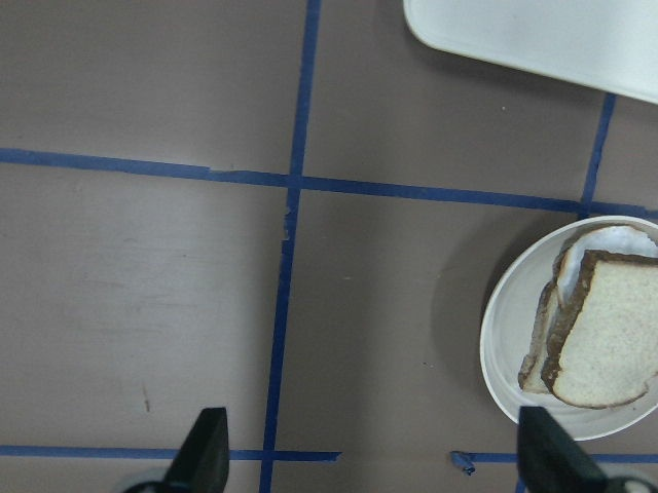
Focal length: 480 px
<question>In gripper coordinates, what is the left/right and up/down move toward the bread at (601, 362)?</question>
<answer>Right 8.0 inches, down 2.3 inches.</answer>
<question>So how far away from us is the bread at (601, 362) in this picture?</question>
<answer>15.1 inches.</answer>
